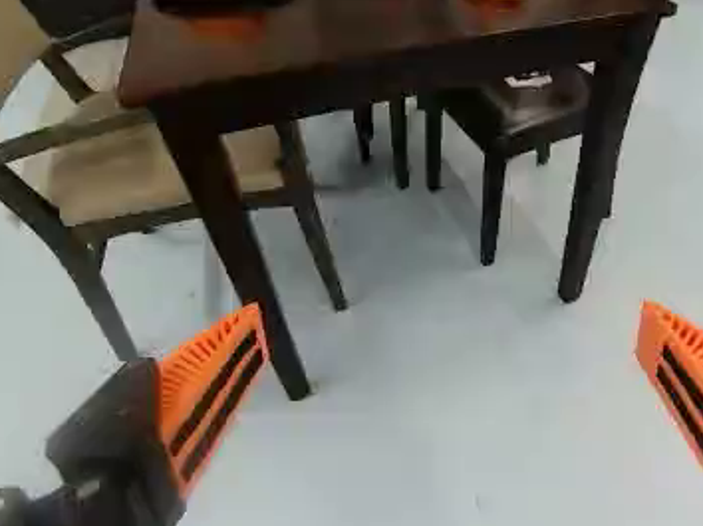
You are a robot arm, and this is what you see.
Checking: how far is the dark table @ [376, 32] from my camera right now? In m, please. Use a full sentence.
The estimated depth of the dark table @ [376, 32] from the camera is 0.636m.
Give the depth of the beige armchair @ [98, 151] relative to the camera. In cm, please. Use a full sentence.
The range from the camera to the beige armchair @ [98, 151] is 105.1cm.
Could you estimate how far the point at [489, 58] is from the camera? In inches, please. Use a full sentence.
Seen from the camera, the point at [489, 58] lies at a depth of 24.8in.
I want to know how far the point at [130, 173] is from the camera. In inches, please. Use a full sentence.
The point at [130, 173] is at a depth of 39.0in.
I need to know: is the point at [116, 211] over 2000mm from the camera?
nope
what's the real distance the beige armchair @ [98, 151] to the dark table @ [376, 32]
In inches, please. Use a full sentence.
The vector from the beige armchair @ [98, 151] to the dark table @ [376, 32] has a length of 26.6in.
